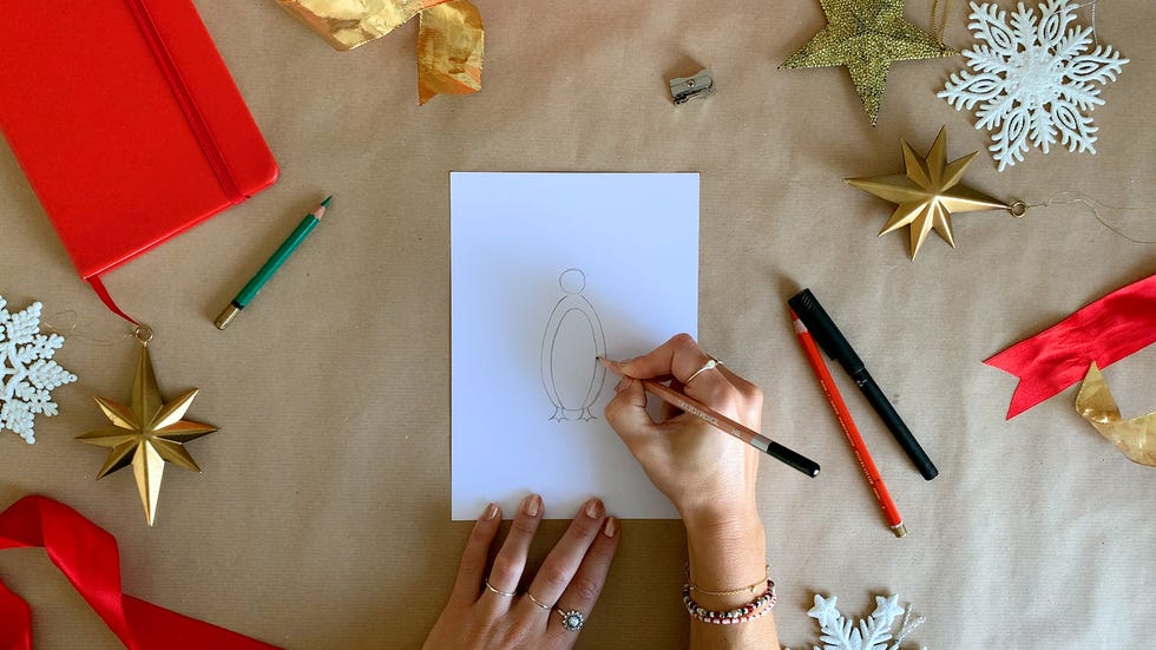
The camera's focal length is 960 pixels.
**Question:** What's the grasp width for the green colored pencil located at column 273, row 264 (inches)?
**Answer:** 0.3 inches.

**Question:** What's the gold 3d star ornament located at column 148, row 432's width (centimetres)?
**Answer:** 8.3 centimetres.

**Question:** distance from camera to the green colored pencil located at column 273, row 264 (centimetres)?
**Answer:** 58.3 centimetres.

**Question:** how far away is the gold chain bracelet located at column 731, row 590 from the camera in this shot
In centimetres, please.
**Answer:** 56.2 centimetres.

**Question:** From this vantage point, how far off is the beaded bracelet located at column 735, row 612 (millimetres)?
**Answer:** 560 millimetres.

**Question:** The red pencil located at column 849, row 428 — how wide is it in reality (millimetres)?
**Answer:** 7 millimetres.

